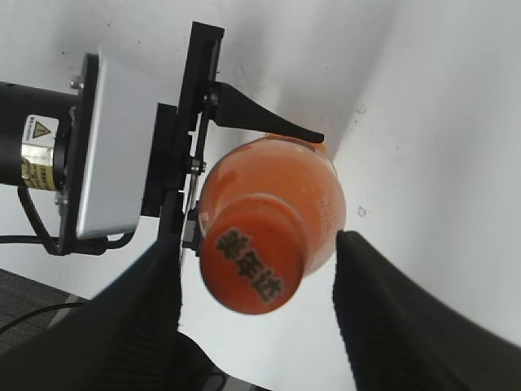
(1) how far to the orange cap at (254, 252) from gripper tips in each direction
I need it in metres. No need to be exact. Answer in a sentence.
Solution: 0.00 metres left, 0.01 metres up and 0.01 metres back to get there.
